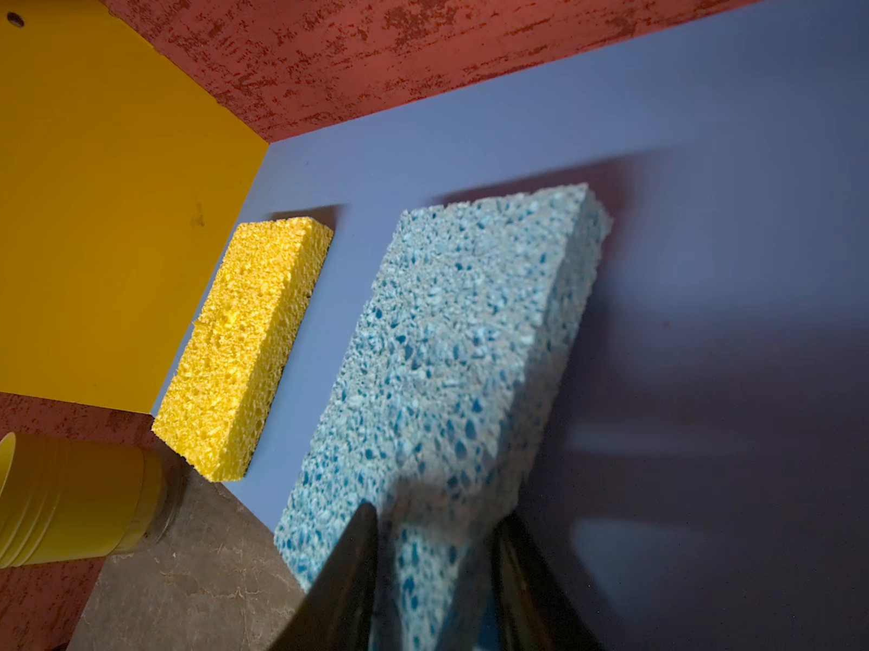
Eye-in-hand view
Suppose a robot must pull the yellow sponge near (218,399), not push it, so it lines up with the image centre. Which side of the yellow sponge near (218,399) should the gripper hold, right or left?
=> Right.
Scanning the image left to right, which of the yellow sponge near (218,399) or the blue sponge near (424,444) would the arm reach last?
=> The blue sponge.
